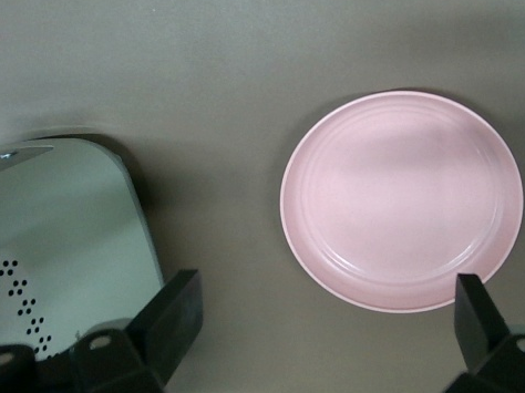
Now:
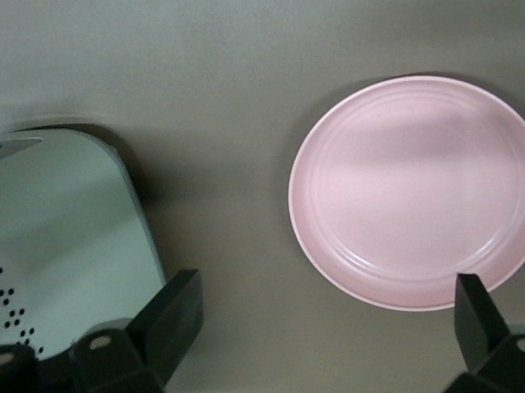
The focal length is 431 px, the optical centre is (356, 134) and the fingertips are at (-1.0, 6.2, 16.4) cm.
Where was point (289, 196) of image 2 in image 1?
[281, 202]
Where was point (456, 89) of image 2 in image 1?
[436, 103]
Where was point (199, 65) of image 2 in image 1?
[200, 80]
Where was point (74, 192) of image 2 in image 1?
[82, 195]
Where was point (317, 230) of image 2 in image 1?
[307, 235]
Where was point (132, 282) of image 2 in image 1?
[133, 283]
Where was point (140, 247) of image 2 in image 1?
[141, 250]
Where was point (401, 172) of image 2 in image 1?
[386, 180]
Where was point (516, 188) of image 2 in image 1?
[493, 196]
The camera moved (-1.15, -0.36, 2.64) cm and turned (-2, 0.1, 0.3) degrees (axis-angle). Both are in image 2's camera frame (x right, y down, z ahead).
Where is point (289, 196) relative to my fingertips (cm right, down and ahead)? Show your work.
Same point in image 1: (281, 202)
Lens distortion: small
Corrected for the turn = (281, 202) rotated by (2, -0.1, -0.3) degrees = (281, 187)
Parallax in y = 187 - 196 = -9 px, too small to triangulate
Depth by eye ~ 33.5 cm
Right of the camera = (x - centre x) * depth / focal length = (289 - 356) * 33.5 / 431 = -5.2 cm
Down from the camera = (y - centre y) * depth / focal length = (196 - 134) * 33.5 / 431 = 4.8 cm
From the fingertips = (right, down, depth) - fingertips = (-5.2, 4.8, 33.5) - (-1.0, 6.2, 16.4) = (-4.2, -1.4, 17.1) cm
Between the fingers? no
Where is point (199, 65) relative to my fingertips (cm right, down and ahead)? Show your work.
Same point in image 1: (200, 80)
Lens distortion: small
Corrected for the turn = (200, 80) rotated by (2, -0.1, -0.3) degrees = (198, 65)
Parallax in x = 198 - 199 = -1 px, too small to triangulate
Depth by eye ~ 32.7 cm
Right of the camera = (x - centre x) * depth / focal length = (199 - 356) * 32.7 / 431 = -11.9 cm
Down from the camera = (y - centre y) * depth / focal length = (65 - 134) * 32.7 / 431 = -5.2 cm
From the fingertips = (right, down, depth) - fingertips = (-11.9, -5.2, 32.7) - (-1.0, 6.2, 16.4) = (-10.9, -11.4, 16.3) cm
Between the fingers? no
